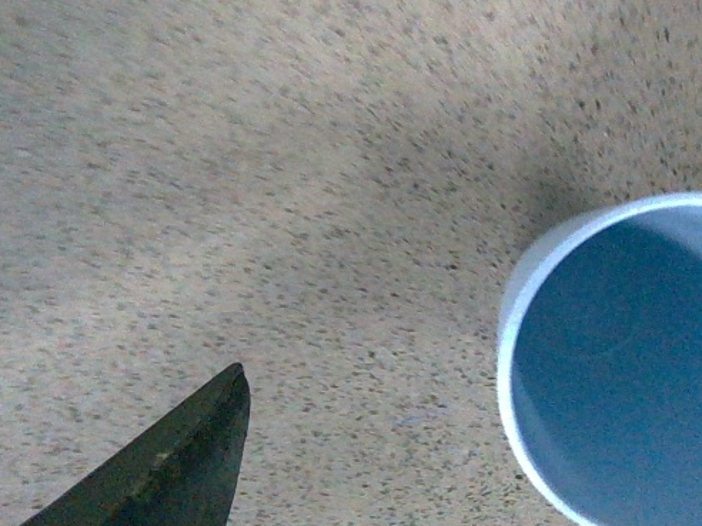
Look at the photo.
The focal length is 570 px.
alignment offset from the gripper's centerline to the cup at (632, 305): Right by 2.7 inches / down by 2.0 inches.
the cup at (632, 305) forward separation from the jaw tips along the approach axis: 3.9 inches.
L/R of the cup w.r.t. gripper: Right.
